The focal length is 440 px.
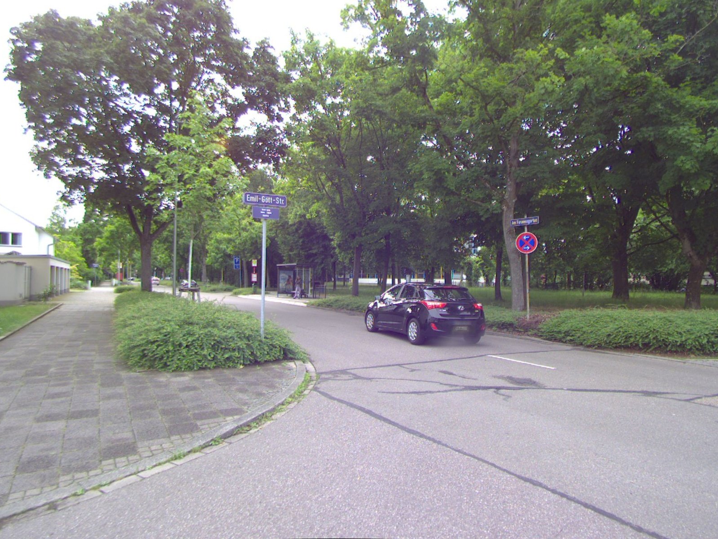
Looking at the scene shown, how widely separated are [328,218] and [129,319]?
53.6 feet

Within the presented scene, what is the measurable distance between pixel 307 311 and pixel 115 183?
1037cm

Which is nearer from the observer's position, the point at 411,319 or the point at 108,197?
the point at 411,319

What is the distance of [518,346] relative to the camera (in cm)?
1019

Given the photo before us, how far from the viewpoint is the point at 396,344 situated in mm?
9915

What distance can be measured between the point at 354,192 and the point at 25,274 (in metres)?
18.3

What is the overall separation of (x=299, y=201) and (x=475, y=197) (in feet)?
72.4

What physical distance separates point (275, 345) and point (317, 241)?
31867mm

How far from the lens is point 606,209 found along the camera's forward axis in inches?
911

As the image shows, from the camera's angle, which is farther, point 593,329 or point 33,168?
point 33,168

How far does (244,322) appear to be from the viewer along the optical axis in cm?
816

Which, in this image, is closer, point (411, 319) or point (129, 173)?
point (411, 319)

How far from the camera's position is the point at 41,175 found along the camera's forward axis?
2099cm

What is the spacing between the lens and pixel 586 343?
11.1 m

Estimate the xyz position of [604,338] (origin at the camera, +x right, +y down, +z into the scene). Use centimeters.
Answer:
(594, 161, 1094)

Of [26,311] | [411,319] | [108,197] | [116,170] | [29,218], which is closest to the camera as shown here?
[411,319]

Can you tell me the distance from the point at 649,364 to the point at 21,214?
5436 centimetres

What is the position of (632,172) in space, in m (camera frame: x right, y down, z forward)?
(9.71, -3.33, 16.18)

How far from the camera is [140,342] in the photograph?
7.13 m

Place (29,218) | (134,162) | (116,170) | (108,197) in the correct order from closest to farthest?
(134,162) < (116,170) < (108,197) < (29,218)

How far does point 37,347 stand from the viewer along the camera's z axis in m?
8.20

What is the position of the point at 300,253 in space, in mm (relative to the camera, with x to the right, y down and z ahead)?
(-5342, -1400, 40237)

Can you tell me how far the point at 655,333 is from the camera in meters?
10.3
